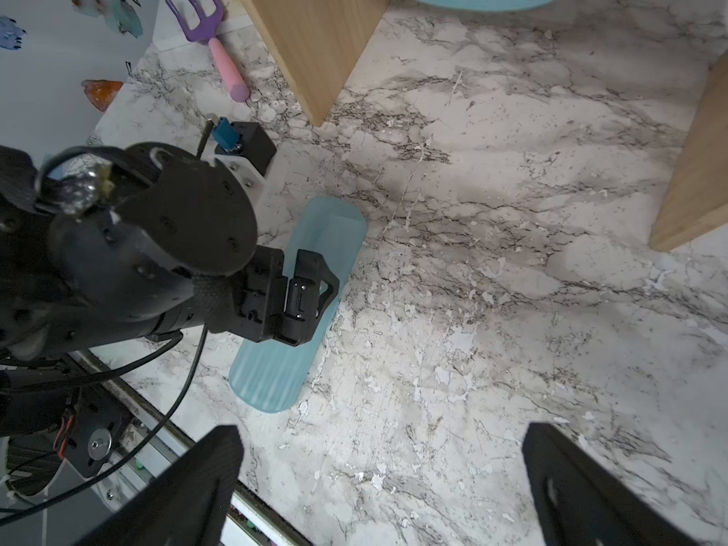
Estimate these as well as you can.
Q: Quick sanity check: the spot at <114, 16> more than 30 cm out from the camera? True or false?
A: true
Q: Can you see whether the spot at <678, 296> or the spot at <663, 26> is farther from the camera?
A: the spot at <663, 26>
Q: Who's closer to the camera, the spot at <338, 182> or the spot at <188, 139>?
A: the spot at <338, 182>
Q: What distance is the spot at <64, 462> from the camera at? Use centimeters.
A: 34.8 cm
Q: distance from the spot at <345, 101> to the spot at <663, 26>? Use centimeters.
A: 35.9 cm
